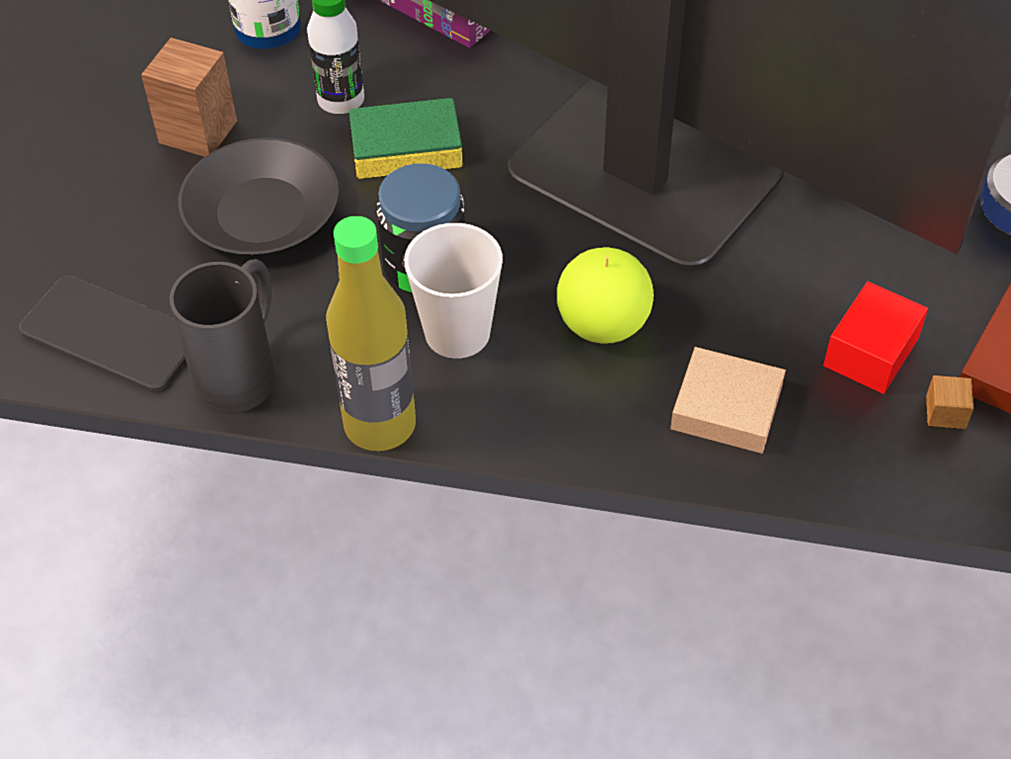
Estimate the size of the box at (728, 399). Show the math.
True size ≈ 7.7 cm
Edge pixels: (681, 387), (774, 411)
Size in the image = √((774 - 681)² + (411 - 387)²) = 96 px
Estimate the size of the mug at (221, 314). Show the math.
True size ≈ 12.7 cm
Edge pixels: (219, 262), (225, 412)
Size in the image = √((225 - 219)² + (412 - 262)²) = 150 px
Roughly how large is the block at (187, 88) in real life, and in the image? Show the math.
True size ≈ 10.9 cm
Edge pixels: (177, 39), (201, 155)
Size in the image = √((201 - 177)² + (155 - 39)²) = 118 px
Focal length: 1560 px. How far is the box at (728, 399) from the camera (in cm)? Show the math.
Distance = focal length × true size / size in the image = 1560 × 7.7 / 96 = 125.1 cm
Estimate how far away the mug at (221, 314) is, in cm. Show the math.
Distance = focal length × true size / size in the image = 1560 × 12.7 / 150 = 132.1 cm
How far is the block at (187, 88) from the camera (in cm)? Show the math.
Distance = focal length × true size / size in the image = 1560 × 10.9 / 118 = 144.1 cm
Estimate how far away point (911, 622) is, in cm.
216.1
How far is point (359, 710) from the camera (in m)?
2.09
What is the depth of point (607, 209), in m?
1.42
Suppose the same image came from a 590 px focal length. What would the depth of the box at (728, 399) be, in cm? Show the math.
Distance = focal length × true size / size in the image = 590 × 7.7 / 96 = 47.3 cm
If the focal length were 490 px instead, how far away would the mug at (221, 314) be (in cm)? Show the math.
Distance = focal length × true size / size in the image = 490 × 12.7 / 150 = 41.5 cm
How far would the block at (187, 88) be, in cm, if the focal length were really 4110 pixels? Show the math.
Distance = focal length × true size / size in the image = 4110 × 10.9 / 118 = 379.7 cm
